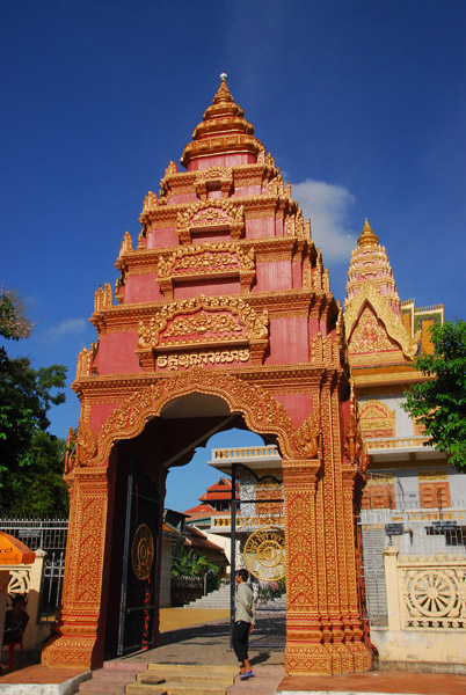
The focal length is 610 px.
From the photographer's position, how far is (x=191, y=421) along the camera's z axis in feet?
37.2

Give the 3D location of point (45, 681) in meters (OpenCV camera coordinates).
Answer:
(-2.17, 3.87, 7.04)

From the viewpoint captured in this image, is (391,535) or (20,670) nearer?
(20,670)

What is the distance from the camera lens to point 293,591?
7887mm

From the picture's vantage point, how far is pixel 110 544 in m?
8.95

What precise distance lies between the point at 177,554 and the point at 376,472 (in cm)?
1142

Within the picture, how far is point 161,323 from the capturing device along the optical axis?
9852 mm

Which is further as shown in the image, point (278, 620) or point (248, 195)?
point (278, 620)

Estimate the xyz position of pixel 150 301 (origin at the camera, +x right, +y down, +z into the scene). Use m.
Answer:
(-1.42, -0.79, 10.44)

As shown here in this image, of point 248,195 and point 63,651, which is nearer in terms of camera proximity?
point 63,651

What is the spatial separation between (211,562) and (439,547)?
23.6 metres

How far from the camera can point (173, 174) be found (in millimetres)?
11805

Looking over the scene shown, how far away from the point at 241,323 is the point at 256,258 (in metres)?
1.37

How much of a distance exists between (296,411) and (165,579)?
61.3 feet

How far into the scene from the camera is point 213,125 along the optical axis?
12812 millimetres

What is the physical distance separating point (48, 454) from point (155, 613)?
12.3 meters

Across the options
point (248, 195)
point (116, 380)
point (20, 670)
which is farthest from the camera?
point (248, 195)

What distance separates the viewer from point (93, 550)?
862 cm

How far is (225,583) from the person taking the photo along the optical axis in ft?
104

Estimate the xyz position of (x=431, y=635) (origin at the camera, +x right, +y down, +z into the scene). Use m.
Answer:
(2.54, 3.68, 7.76)

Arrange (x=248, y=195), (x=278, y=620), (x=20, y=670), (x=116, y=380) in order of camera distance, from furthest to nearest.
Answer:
(x=278, y=620) → (x=248, y=195) → (x=116, y=380) → (x=20, y=670)

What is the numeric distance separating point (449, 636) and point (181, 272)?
21.9 ft

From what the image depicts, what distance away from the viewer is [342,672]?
746 centimetres
